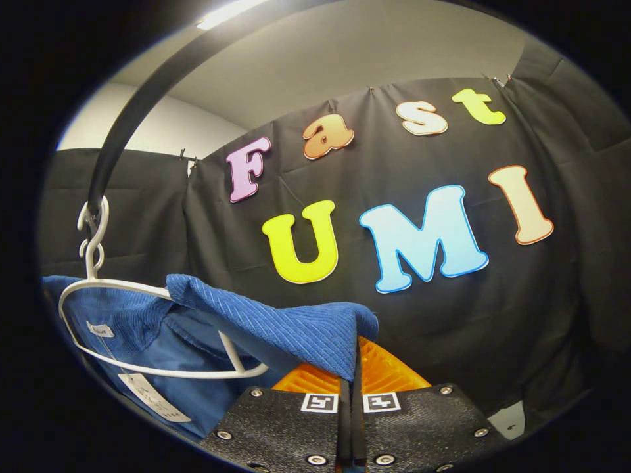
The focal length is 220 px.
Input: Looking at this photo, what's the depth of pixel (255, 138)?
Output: 41.3 inches
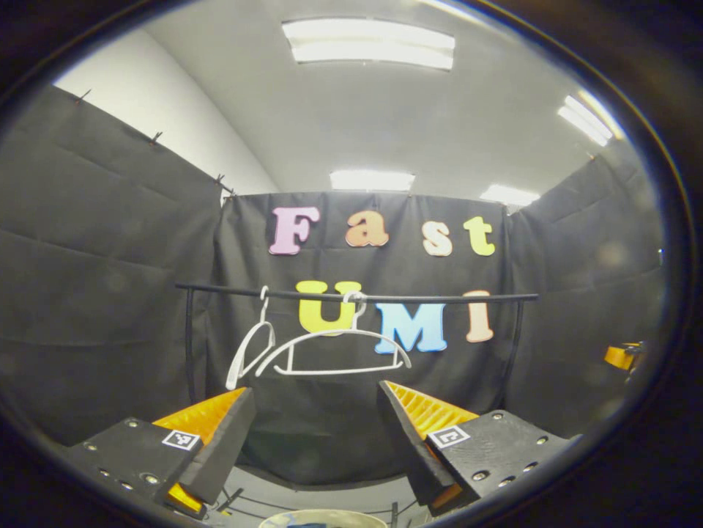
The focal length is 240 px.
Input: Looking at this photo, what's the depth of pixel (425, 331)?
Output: 42.9 inches
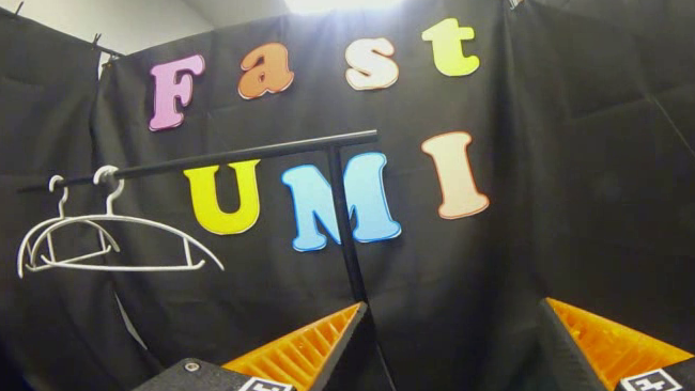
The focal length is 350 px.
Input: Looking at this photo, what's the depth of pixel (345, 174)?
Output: 44.4 inches
